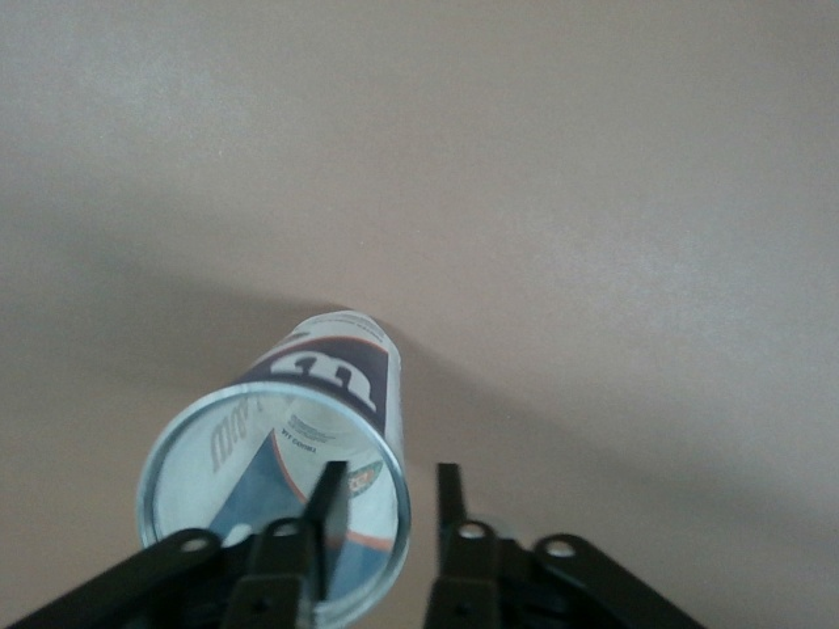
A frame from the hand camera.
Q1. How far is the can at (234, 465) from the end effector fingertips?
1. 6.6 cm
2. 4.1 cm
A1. 1

